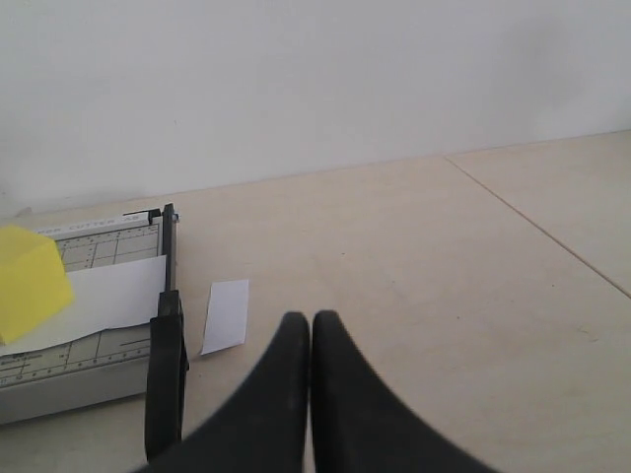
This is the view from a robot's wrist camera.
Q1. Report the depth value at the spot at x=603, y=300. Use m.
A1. Roughly 0.438 m.

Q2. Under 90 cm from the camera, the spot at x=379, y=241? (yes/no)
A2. yes

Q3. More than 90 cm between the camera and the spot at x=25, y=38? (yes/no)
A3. no

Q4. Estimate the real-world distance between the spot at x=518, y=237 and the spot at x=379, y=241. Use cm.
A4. The distance is about 15.0 cm.

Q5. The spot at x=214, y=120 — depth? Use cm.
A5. 64.4 cm, roughly.

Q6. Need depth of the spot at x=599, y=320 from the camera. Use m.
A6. Depth: 0.416 m.

